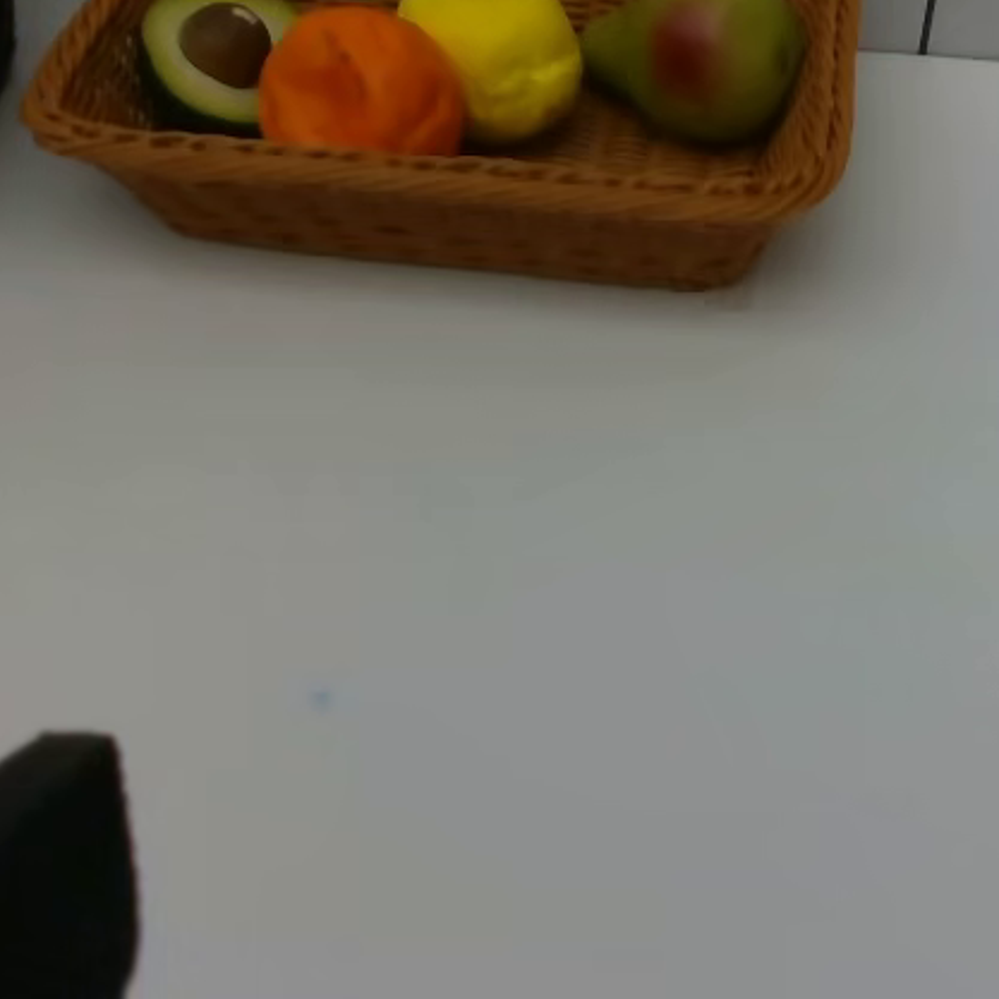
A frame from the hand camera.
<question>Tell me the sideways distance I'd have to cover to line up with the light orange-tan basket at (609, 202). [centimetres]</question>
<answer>2.0 left</answer>
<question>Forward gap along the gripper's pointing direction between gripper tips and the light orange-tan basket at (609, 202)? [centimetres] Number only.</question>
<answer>36.6</answer>
